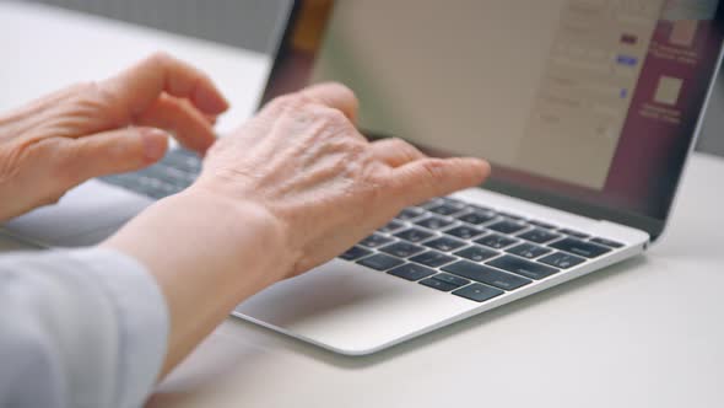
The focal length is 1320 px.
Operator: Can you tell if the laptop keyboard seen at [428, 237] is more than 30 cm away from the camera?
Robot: Yes.
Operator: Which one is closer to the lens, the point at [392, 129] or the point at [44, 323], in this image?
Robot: The point at [44, 323].
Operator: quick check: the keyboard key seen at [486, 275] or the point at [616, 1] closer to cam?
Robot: The keyboard key seen at [486, 275].
